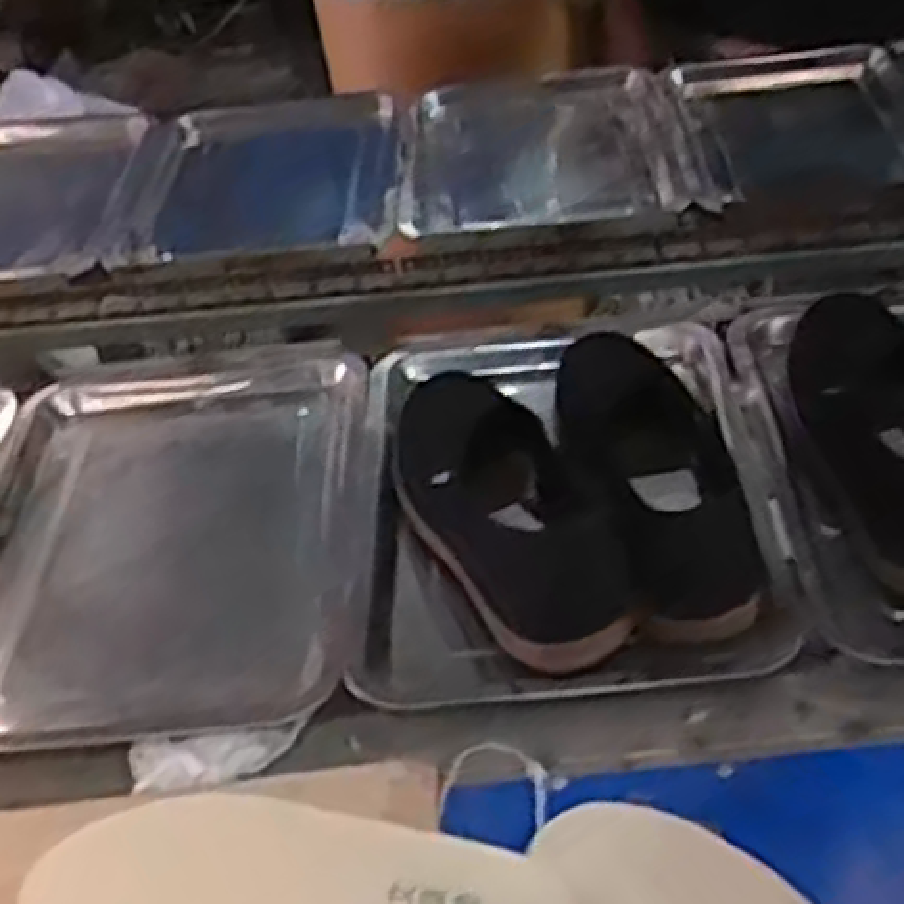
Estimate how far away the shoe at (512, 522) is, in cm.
75.2
